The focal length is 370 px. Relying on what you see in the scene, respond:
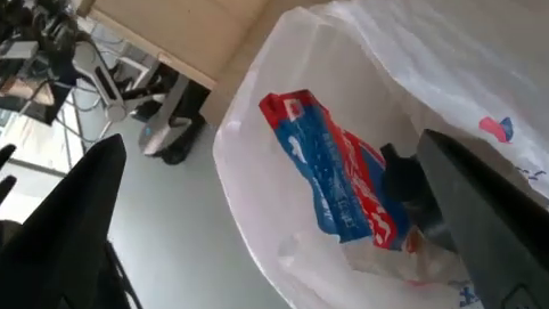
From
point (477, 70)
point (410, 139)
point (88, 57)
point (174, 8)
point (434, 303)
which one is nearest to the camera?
point (477, 70)

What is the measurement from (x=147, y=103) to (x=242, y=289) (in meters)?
1.035

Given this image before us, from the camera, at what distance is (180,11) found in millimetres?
625

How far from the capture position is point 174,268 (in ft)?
5.727

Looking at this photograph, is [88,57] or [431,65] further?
[88,57]

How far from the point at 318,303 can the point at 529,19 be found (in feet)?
0.825

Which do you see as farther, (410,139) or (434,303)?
(410,139)

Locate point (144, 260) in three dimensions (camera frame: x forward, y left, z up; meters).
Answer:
(1.932, 0.701, -0.570)

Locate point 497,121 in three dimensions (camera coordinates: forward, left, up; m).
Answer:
(0.235, -0.132, 0.019)

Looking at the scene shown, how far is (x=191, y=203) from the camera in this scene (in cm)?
184.1

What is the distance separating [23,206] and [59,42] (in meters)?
1.640

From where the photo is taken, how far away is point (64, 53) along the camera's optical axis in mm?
1294

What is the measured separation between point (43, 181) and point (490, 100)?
2871mm

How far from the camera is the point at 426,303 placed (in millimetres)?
321

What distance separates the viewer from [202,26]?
2.145ft

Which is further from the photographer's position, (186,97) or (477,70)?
(186,97)

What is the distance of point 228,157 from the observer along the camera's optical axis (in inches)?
13.89

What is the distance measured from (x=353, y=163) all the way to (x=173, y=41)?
462mm

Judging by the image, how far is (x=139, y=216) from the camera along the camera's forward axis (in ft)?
6.961

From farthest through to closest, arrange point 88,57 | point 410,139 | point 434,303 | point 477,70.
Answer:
point 88,57 > point 410,139 > point 434,303 > point 477,70

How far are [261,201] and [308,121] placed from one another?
0.087 meters

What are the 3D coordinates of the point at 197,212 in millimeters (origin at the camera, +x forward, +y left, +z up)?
(1789, 377, -284)

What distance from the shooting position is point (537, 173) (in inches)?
9.06
